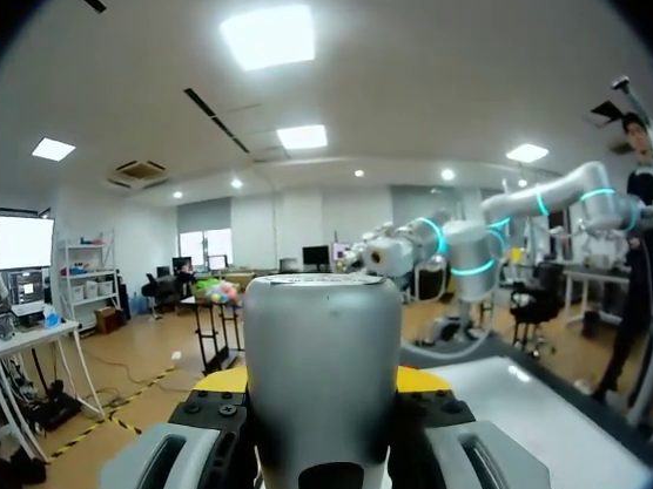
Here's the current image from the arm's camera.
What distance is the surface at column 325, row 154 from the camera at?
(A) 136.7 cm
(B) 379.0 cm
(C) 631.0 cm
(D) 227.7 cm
(B) 379.0 cm

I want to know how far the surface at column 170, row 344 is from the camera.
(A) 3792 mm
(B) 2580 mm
(B) 2580 mm

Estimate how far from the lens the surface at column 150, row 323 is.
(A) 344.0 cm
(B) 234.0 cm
(A) 344.0 cm

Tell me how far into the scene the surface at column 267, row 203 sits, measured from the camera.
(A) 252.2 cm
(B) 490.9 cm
(B) 490.9 cm

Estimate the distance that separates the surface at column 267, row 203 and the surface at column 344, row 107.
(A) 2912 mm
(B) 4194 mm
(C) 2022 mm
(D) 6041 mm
(A) 2912 mm

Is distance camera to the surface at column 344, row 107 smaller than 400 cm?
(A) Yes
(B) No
(A) Yes

